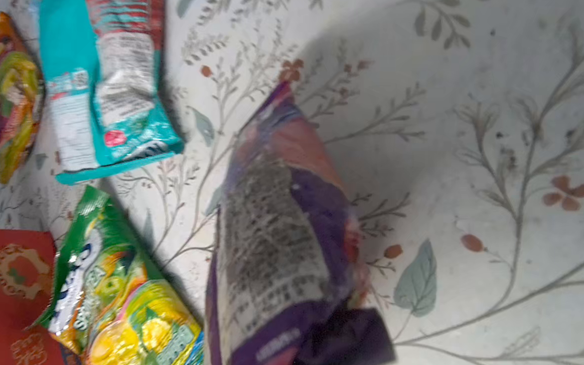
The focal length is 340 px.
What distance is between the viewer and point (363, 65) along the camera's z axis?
0.577ft

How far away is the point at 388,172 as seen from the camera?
169mm

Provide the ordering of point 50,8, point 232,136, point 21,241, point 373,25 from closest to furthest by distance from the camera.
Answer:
point 373,25, point 232,136, point 50,8, point 21,241

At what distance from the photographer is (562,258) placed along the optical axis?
0.461ft

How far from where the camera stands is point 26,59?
320 mm

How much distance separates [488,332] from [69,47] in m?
0.305

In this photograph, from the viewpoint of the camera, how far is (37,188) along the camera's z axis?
353 millimetres

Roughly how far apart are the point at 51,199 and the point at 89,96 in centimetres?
17.0

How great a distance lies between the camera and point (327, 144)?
7.22 inches

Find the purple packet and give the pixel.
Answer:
(281,238)

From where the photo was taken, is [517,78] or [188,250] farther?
[188,250]

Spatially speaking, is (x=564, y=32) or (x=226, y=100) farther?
(x=226, y=100)

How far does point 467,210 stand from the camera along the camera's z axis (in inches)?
6.08

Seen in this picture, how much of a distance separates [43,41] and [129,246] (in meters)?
0.167

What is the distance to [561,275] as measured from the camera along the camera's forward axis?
0.460ft

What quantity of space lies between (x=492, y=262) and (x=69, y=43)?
29.2 centimetres

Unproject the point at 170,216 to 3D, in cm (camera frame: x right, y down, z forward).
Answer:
(-9.3, 2.4, 24.3)

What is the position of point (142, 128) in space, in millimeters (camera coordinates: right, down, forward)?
(-105, -35, 225)
